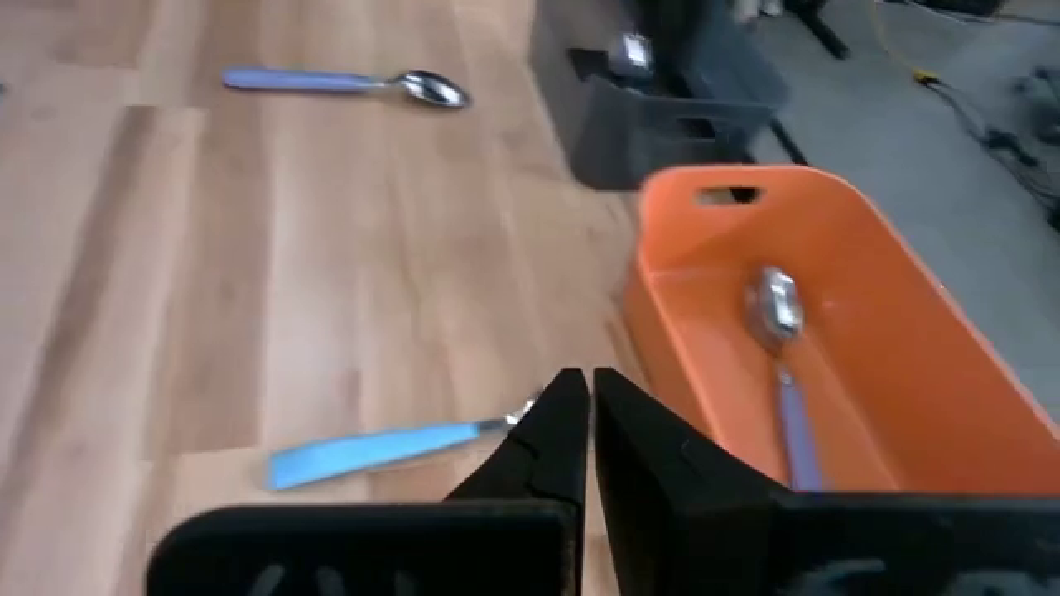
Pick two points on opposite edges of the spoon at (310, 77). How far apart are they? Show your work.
Actual size: about 15.9 cm
Endpoints: (226, 70), (464, 91)
Apparent size = sqrt((464 - 226)^2 + (91 - 70)^2) = 239 px
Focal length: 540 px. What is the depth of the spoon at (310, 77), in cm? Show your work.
Distance from the camera = focal length * actual size / apparent size = 540 * 15.9 / 239 = 35.9 cm
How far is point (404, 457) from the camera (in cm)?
23.5
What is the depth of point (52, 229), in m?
0.27
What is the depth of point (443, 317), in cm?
28.9
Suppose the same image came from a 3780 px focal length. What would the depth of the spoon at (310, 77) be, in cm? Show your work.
Distance from the camera = focal length * actual size / apparent size = 3780 * 15.9 / 239 = 251.5 cm
